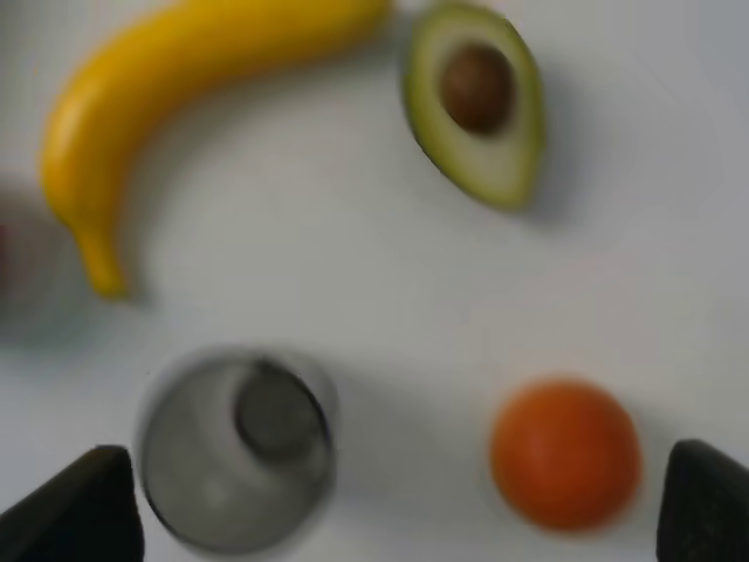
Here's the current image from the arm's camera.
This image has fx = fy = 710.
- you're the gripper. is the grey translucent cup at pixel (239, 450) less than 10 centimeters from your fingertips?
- no
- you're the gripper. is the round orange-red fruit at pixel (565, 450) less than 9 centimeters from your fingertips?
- no
